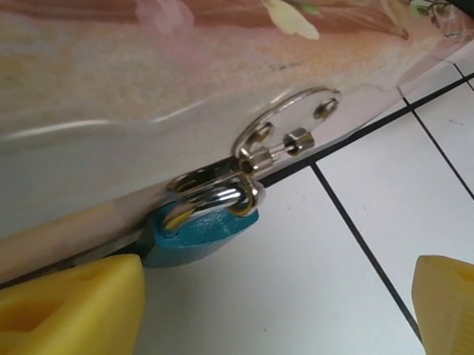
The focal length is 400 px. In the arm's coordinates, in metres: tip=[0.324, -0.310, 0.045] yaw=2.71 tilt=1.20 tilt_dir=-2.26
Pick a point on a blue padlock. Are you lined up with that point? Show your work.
Blue padlock: at (200, 224)
Going straight down, the gripper lands at: (212, 306)
Offset right in the picture ≈ -0.020 m
Offset up in the picture ≈ 0.010 m
Picture right, in the arm's axes = (cos(yaw), sin(yaw)) = (cos(2.71), sin(2.71)) = (-0.908, 0.418)
Picture up, in the arm's axes = (-sin(yaw), cos(yaw)) = (-0.418, -0.908)
Move = offset right × picture right + offset up × picture up = -0.020 × (-0.908, 0.418) + 0.010 × (-0.418, -0.908) = (0.014, -0.017) m
Goal = tip + move = (0.324, -0.310) + (0.014, -0.017) = (0.338, -0.327) m
Distance to move = √(0.014² + (-0.017)²) = 0.022 m
Lined up (within 0.02 m)? 0.022 ≥ 0.02, so no
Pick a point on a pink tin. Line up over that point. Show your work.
Pink tin: at (103, 34)
Going straight down, the gripper lands at: (212, 306)
Offset right in the picture ≈ -0.053 m
Offset up in the picture ≈ 0.004 m
Picture right, in the arm's axes = (cos(yaw), sin(yaw)) = (cos(2.71), sin(2.71)) = (-0.908, 0.418)
Picture up, in the arm's axes = (-sin(yaw), cos(yaw)) = (-0.418, -0.908)
Move = offset right × picture right + offset up × picture up = -0.053 × (-0.908, 0.418) + 0.004 × (-0.418, -0.908) = (0.046, -0.026) m
Goal = tip + move = (0.324, -0.310) + (0.046, -0.026) = (0.370, -0.336) m
Distance to move = √(0.046² + (-0.026)²) = 0.053 m
Lined up before moving (within 0.02 m)? 0.053 ≥ 0.02, so no
